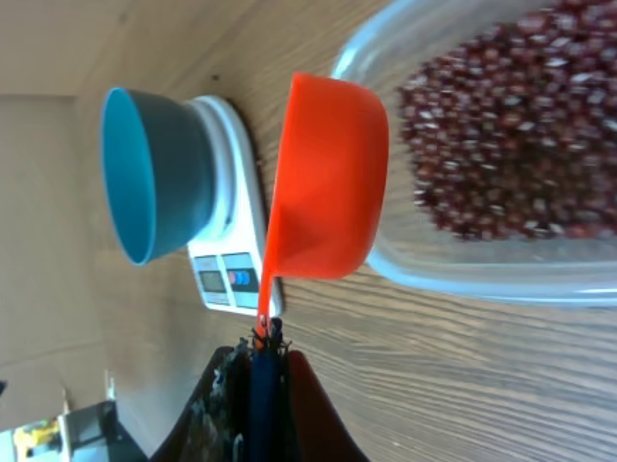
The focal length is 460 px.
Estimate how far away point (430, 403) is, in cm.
28.4
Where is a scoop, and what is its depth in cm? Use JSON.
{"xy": [321, 180], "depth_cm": 12.1}
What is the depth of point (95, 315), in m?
1.149
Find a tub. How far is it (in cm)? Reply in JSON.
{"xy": [534, 277], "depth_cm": 14.5}
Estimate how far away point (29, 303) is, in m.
1.058
